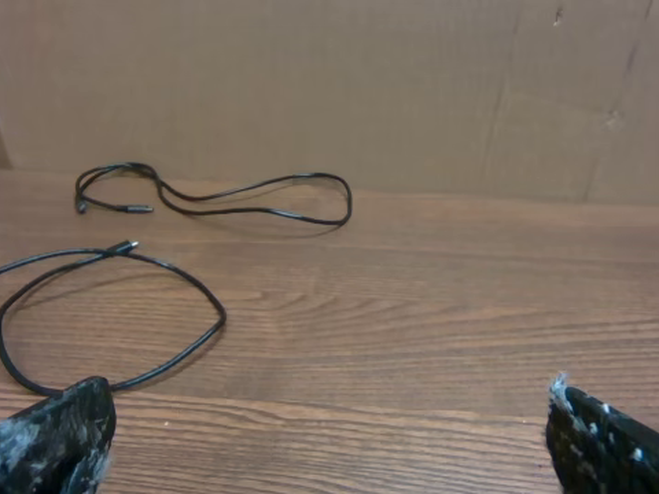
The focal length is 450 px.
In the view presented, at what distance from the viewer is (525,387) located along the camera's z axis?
1.030 feet

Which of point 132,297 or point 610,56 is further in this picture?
point 610,56

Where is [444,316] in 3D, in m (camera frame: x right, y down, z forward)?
(0.099, 0.060, 0.382)

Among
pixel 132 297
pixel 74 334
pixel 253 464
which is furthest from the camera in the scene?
pixel 132 297

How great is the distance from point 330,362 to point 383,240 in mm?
194

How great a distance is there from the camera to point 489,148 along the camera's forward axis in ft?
1.90

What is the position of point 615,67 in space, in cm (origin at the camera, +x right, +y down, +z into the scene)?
(34.1, -21.3, 52.0)

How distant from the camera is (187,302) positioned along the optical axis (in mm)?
389

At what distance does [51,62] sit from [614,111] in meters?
0.71

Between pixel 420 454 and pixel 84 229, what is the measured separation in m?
0.42

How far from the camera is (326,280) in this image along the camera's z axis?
0.42 metres

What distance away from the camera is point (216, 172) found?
0.62 m

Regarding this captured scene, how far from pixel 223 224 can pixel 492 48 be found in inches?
14.82

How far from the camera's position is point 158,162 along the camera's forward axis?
0.62 meters

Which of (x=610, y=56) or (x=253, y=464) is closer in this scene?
(x=253, y=464)

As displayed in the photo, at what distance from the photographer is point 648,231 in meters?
0.53

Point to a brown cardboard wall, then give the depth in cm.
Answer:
[378,83], 55.0 cm

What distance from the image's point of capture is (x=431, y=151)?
0.59m
